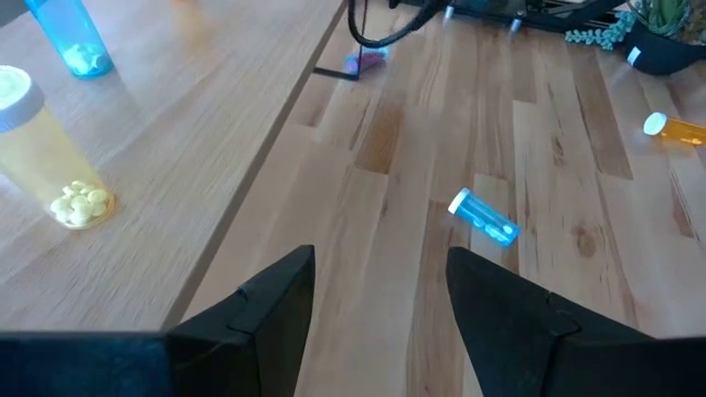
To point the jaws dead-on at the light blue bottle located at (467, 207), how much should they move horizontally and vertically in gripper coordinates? Right: 0.093 metres; down: 0.063 metres
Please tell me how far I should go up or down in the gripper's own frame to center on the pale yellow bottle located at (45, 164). Up: 0.025 metres
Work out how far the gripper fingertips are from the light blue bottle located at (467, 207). About 0.241 metres
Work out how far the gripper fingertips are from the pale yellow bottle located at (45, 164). About 0.123 metres
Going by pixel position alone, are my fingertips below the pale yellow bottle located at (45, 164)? Yes
